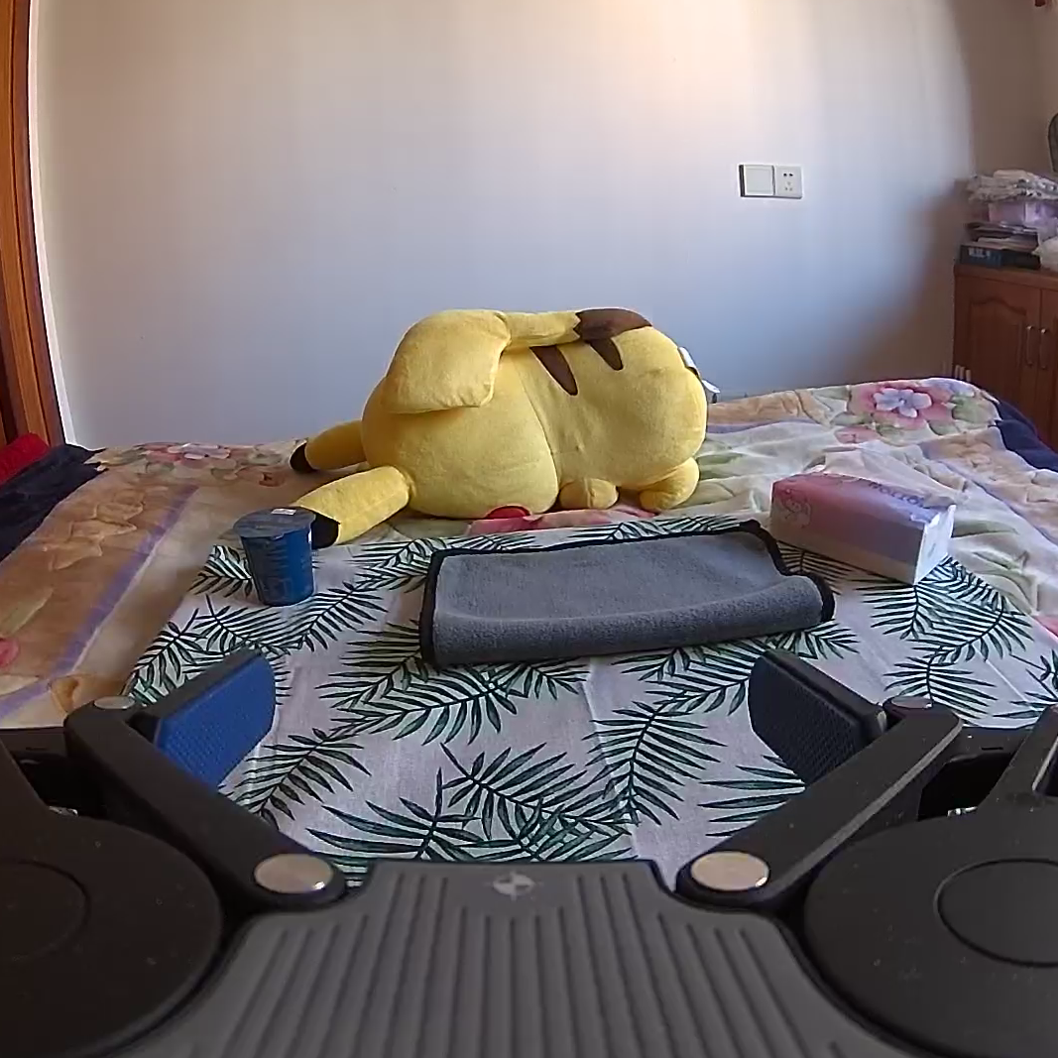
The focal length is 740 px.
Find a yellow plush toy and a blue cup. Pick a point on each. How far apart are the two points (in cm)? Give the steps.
Yellow plush toy: pixel (530, 419), depth ≈ 76.0 cm
Blue cup: pixel (278, 558), depth ≈ 54.7 cm
Gap across the image ≈ 23.4 cm
Depth gap = 76.0 - 54.7 = 21.3 cm
Distance = √(gap across the image² + depth gap²) = √(23.4² + 21.3²) = 31.6 cm
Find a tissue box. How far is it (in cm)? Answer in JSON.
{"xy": [863, 524], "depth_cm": 55.5}
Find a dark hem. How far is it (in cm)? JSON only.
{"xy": [427, 612], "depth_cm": 51.5}
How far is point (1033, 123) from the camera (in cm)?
155.4
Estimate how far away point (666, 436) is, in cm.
77.0
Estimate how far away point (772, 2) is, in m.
1.480
